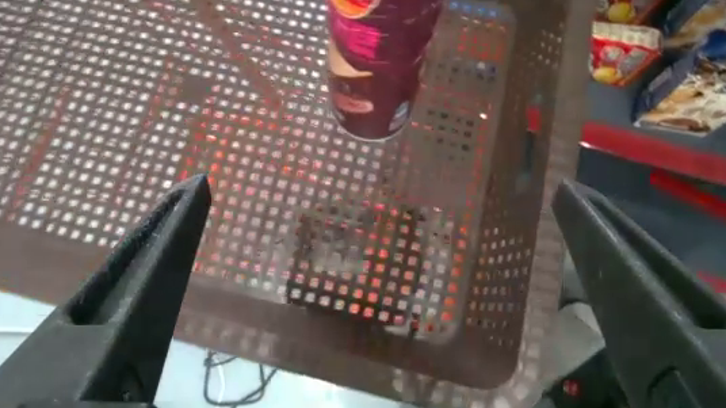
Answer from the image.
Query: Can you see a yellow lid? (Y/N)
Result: N
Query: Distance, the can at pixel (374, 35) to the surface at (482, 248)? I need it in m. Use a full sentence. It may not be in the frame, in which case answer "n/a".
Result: In the real scene, the can at pixel (374, 35) and the surface at (482, 248) are separated by 0.173 m, point to point.
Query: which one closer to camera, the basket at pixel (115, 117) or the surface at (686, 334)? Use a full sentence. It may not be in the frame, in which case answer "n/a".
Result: Measured from the camera, the closer of the basket at pixel (115, 117) and the surface at (686, 334) is the surface at (686, 334).
